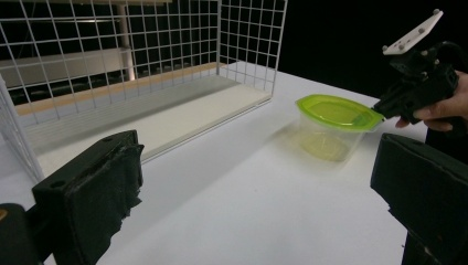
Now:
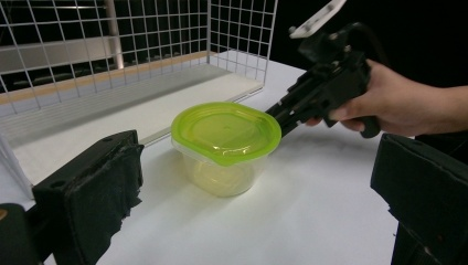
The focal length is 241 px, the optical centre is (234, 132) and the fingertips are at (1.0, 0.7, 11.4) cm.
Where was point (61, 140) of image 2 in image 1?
[79, 149]
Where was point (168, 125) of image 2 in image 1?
[180, 135]
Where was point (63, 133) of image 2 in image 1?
[81, 142]
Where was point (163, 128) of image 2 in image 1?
[175, 138]
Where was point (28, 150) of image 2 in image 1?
[48, 159]
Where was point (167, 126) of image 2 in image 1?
[179, 136]
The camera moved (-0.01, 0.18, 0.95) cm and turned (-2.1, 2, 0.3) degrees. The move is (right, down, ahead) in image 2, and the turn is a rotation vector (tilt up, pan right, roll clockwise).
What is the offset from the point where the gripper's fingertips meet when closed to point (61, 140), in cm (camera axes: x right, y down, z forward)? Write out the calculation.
In image 1: (79, 149)
Lens distortion: small
Corrected for the turn = (79, 149) rotated by (2.1, -2, -0.3) degrees = (67, 141)
Parallax in x = 67 - 61 = 6 px, too small to triangulate
Depth ≈ 26.9 cm
Right of the camera ≈ -19.6 cm
Down from the camera ≈ 0.9 cm
Offset = (right, down, depth) - fingertips = (-19.6, 0.9, 26.9) - (1.0, 0.7, 11.4) = (-20.6, 0.2, 15.5) cm
Between the fingers? no
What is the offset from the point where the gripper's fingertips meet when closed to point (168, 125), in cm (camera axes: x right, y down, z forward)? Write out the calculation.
In image 1: (180, 135)
Lens distortion: small
Corrected for the turn = (180, 135) rotated by (2.1, -2, -0.3) degrees = (171, 126)
Parallax in x = 171 - 168 = 3 px, too small to triangulate
Depth ≈ 31.8 cm
Right of the camera = (x - centre x) × depth / focal length = (168 - 234) × 31.8 / 241 = -8.7 cm
Down from the camera = (y - centre y) × depth / focal length = (125 - 132) × 31.8 / 241 = -0.9 cm
Offset = (right, down, depth) - fingertips = (-8.7, -0.9, 31.8) - (1.0, 0.7, 11.4) = (-9.7, -1.6, 20.4) cm
Between the fingers? no
